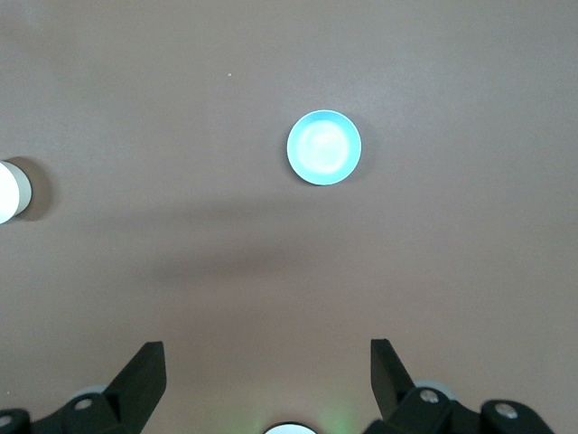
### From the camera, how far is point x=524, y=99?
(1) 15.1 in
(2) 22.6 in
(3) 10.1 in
(2)

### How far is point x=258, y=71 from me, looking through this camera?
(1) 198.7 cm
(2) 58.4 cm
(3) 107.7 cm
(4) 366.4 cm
(2)

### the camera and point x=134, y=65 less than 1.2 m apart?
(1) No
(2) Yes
(2)

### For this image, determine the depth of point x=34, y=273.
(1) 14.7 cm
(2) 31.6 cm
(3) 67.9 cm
(3)

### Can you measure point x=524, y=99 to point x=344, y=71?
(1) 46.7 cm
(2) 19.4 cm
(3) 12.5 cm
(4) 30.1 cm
(4)

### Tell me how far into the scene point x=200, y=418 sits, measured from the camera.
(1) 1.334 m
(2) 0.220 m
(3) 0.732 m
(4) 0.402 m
(3)

